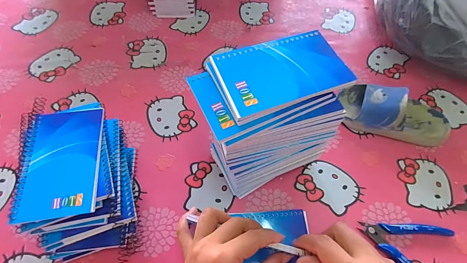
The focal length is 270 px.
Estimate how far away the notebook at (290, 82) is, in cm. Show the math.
Opposite edges: (221, 93), (336, 52)
Physical size parallel to the image plane ≈ 12.7 cm
Apparent size = sqrt((336 - 221)^2 + (93 - 52)^2) = 122 px
Depth = focal length * physical size / apparent size = 270 * 12.7 / 122 = 28.1 cm
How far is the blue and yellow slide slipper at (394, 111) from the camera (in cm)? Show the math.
Opposite edges: (338, 99), (450, 125)
Physical size parallel to the image plane ≈ 18.4 cm
Apparent size = sqrt((450 - 338)^2 + (125 - 99)^2) = 115 px
Depth = focal length * physical size / apparent size = 270 * 18.4 / 115 = 43.2 cm
